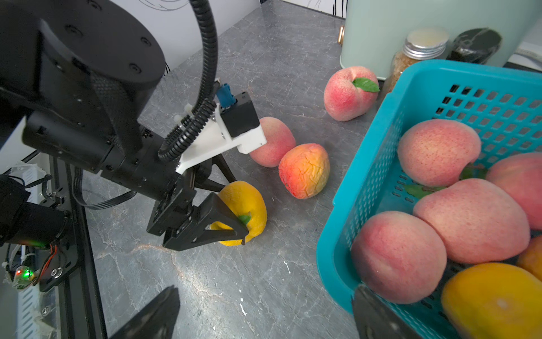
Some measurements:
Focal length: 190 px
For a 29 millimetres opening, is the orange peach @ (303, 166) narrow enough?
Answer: nope
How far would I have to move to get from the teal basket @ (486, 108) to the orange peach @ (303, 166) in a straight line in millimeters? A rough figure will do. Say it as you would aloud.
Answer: two hundred six millimetres
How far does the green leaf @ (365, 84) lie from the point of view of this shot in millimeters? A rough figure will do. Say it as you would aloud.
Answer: two hundred seventy-three millimetres
